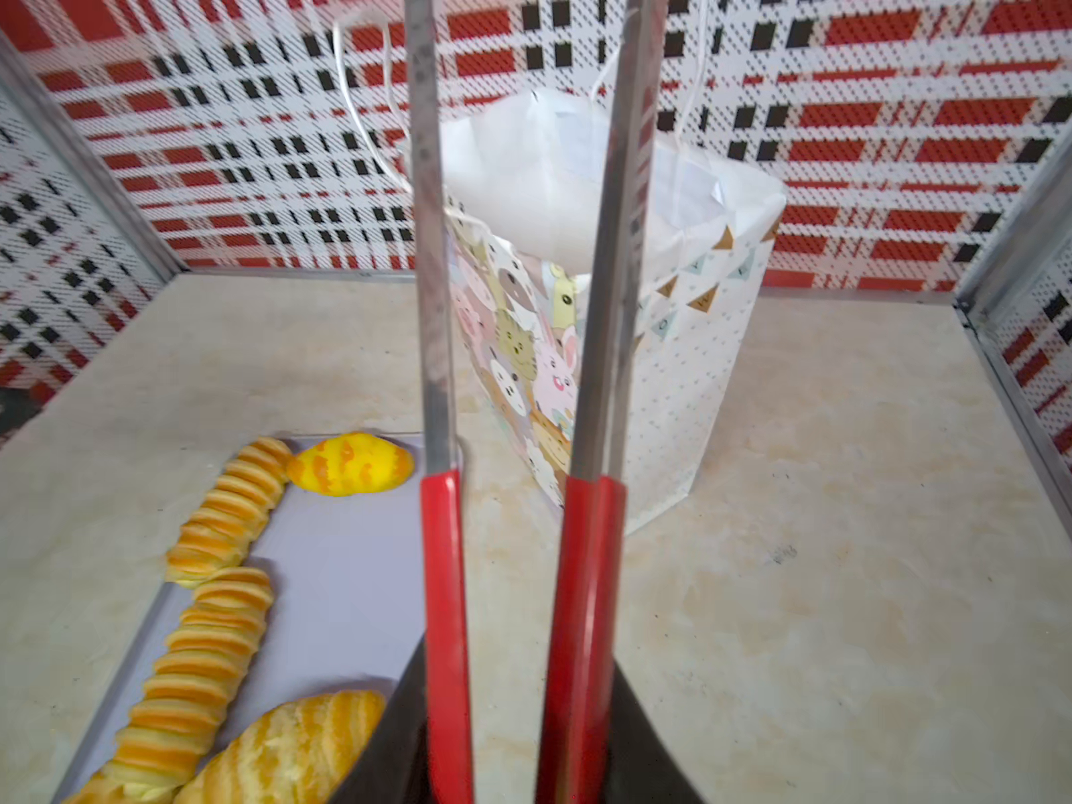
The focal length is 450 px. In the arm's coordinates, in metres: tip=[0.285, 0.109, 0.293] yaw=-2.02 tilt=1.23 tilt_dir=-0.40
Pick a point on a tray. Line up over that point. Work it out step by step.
Tray: at (337, 548)
Going straight down, the gripper lands at: (504, 650)
Gap right in the picture: about -0.198 m
Gap up in the picture: about 0.167 m
Picture right, in the arm's axes = (cos(yaw), sin(yaw)) = (cos(-2.02), sin(-2.02)) = (-0.434, -0.901)
Picture up, in the arm's axes = (-sin(yaw), cos(yaw)) = (0.901, -0.434)
Move = gap right * picture right + gap up * picture up = -0.198 * (-0.434, -0.901) + 0.167 * (0.901, -0.434) = (0.236, 0.106) m
Target = tip + move = (0.285, 0.109) + (0.236, 0.106) = (0.521, 0.215) m
Distance to move = sqrt(0.236^2 + 0.106^2) = 0.259 m
Lined up already (within 0.02 m)? 0.259 >= 0.02, so no
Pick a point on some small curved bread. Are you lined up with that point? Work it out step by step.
Small curved bread: at (288, 760)
Going straight down, the gripper lands at: (504, 650)
Gap right in the picture: about -0.176 m
Gap up in the picture: about 0.013 m (as if seen from straight overhead; perspective puts the point's pixel below the landing spot)
Picture right, in the arm's axes = (cos(yaw), sin(yaw)) = (cos(-2.02), sin(-2.02)) = (-0.434, -0.901)
Picture up, in the arm's axes = (-sin(yaw), cos(yaw)) = (0.901, -0.434)
Move = gap right * picture right + gap up * picture up = -0.176 * (-0.434, -0.901) + 0.013 * (0.901, -0.434) = (0.088, 0.153) m
Target = tip + move = (0.285, 0.109) + (0.088, 0.153) = (0.373, 0.262) m
Distance to move = sqrt(0.088^2 + 0.153^2) = 0.177 m
Lined up (within 0.02 m)? 0.177 >= 0.02, so no
